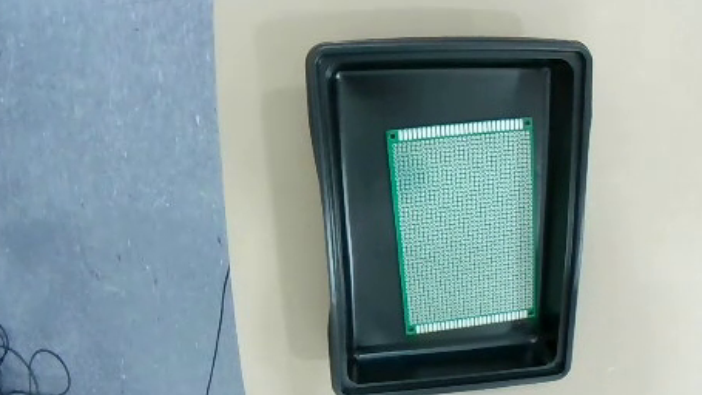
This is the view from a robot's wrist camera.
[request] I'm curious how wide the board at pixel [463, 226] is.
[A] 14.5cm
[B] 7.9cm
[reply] B
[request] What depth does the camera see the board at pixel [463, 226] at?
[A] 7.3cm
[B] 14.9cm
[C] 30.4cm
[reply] C
